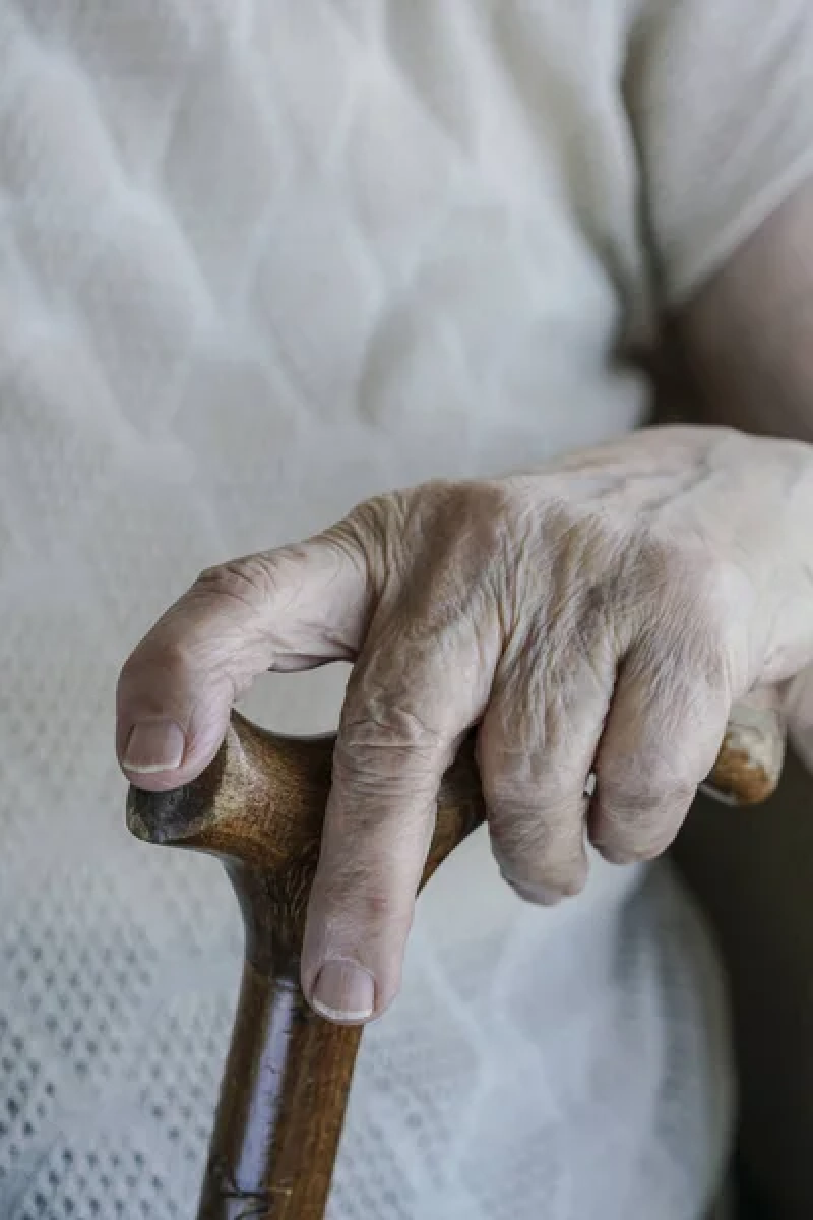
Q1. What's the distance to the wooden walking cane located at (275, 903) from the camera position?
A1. About 374 millimetres.

